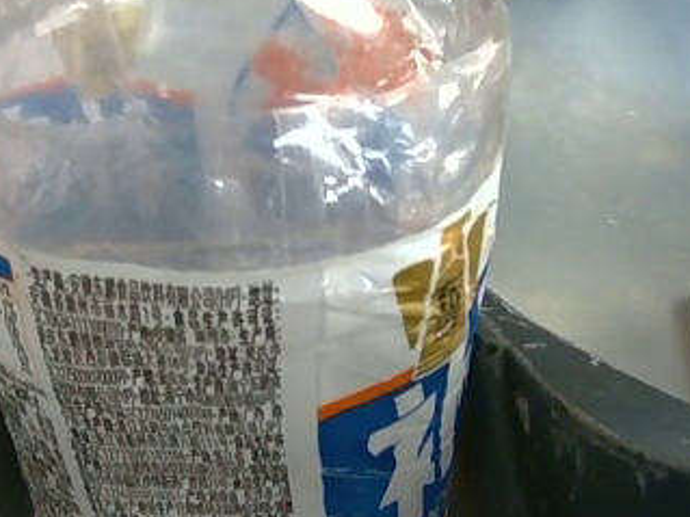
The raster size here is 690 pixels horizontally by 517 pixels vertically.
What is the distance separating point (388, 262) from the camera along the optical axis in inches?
3.13

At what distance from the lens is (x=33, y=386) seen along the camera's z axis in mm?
85

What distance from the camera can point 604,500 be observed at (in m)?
0.079

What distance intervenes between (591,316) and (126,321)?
1.707 ft

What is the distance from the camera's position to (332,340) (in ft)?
0.265

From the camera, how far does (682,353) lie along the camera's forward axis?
59.6 centimetres

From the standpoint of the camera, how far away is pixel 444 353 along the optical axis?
0.091 meters

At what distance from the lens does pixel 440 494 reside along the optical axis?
10.7 centimetres

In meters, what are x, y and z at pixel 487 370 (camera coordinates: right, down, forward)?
(0.017, 0.014, 0.109)

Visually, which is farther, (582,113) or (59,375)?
(582,113)

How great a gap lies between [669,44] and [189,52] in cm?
67.4

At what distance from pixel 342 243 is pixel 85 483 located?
1.62 inches

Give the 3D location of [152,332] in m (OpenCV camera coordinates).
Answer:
(-0.018, 0.007, 0.078)

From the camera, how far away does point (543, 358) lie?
0.105m

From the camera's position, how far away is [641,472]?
0.072 metres

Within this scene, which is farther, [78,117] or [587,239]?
[587,239]

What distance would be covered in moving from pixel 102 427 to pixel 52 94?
34mm

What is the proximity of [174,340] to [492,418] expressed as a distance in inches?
1.85

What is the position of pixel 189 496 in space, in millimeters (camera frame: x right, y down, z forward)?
(-17, 25, 92)

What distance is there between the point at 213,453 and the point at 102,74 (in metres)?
0.040

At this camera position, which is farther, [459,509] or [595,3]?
[595,3]

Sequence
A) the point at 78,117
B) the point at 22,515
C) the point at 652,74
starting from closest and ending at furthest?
the point at 78,117 → the point at 22,515 → the point at 652,74

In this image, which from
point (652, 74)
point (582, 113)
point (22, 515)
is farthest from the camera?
point (652, 74)
